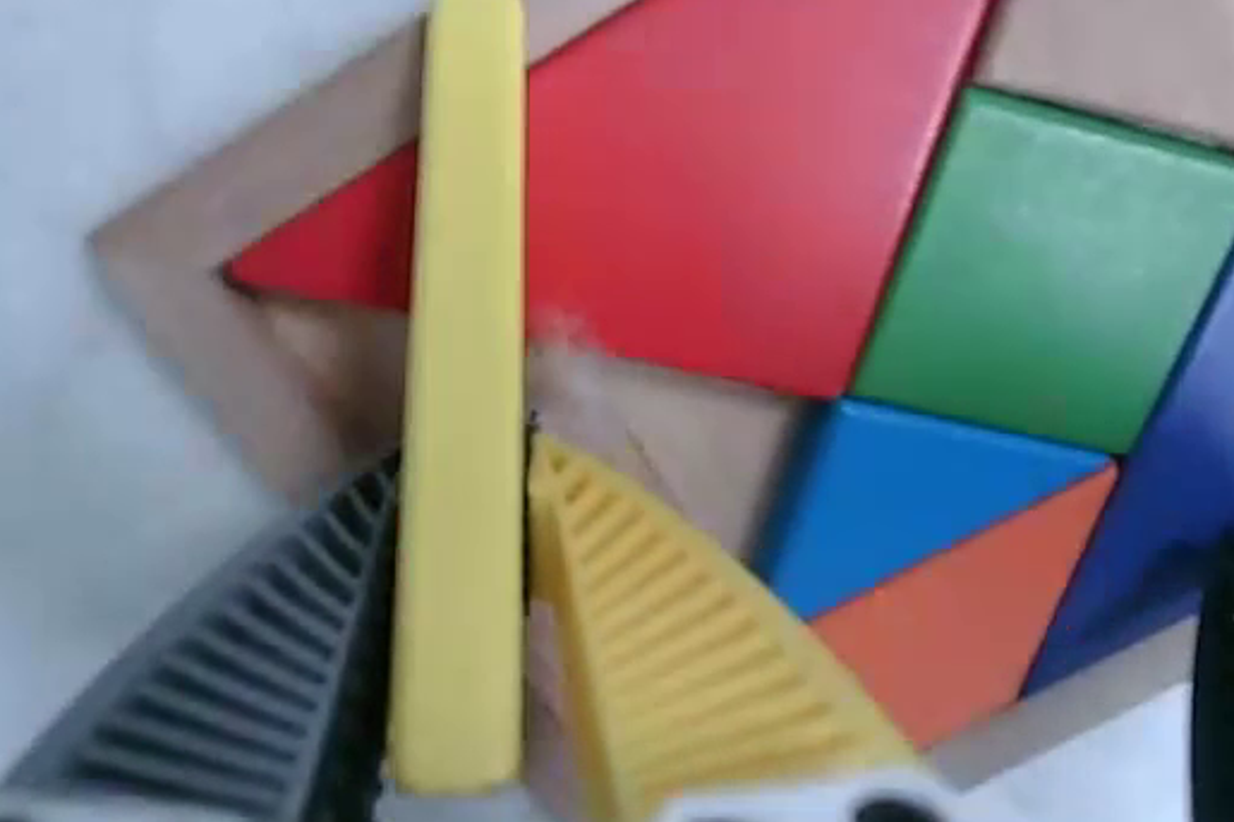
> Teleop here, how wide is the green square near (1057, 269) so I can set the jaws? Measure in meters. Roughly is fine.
Approx. 0.03 m
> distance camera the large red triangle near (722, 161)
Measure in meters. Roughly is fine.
Approx. 0.11 m
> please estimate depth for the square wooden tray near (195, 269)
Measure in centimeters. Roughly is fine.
Approx. 12 cm
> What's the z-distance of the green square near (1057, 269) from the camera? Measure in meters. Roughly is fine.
Approx. 0.11 m
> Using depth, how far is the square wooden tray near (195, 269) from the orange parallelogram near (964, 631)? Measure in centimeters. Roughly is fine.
Approx. 10 cm
